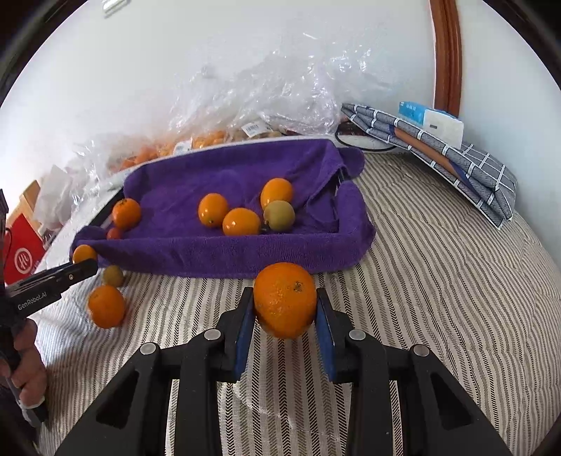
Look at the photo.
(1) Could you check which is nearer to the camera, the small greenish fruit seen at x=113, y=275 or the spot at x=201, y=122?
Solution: The small greenish fruit seen at x=113, y=275.
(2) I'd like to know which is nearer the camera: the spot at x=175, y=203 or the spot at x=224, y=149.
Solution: The spot at x=175, y=203.
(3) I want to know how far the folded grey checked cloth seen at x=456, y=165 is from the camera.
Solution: 19.9 centimetres.
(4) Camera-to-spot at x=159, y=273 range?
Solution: 17.8 centimetres.
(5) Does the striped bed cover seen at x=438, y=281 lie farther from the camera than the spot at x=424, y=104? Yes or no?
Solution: No.
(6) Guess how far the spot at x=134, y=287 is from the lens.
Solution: 17.1 centimetres.
